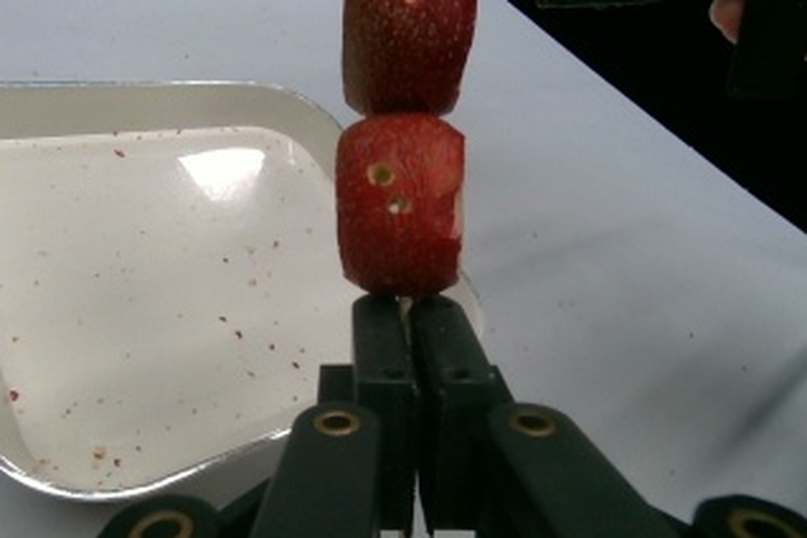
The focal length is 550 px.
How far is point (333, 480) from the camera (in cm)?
6.0
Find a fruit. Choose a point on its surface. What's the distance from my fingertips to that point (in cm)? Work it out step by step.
Where the fingertips would meet: pixel (392, 341), depth ≈ 11.4 cm
Fruit: pixel (399, 171), depth ≈ 8.6 cm
Forward = object depth − fingertip depth = 8.6 − 11.4 = -2.8 cm
Right of the fingertips ≈ -0.1 cm
Down from the fingertips ≈ -2.8 cm
Straight-line distance = √(forward² + right² + down²) = √((-2.8)² + (-0.1)² + (-2.8)²) = 4.0 cm
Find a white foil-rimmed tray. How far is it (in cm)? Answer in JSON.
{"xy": [123, 204], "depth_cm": 18.7}
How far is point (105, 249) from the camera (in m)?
0.172
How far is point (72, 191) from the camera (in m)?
0.183
